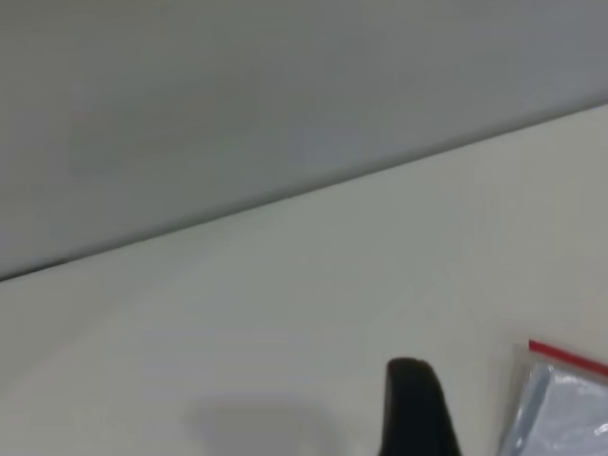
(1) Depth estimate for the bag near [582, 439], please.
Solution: 58.7 centimetres
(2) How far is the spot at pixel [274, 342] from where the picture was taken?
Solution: 61.9 centimetres
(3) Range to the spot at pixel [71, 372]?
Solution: 61.2 centimetres
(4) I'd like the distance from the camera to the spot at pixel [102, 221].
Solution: 61.4 centimetres
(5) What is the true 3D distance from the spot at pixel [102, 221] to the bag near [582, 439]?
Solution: 44.5 centimetres
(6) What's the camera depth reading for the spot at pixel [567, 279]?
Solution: 63.8 centimetres
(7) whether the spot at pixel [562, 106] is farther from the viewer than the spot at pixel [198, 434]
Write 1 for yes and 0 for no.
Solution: 1
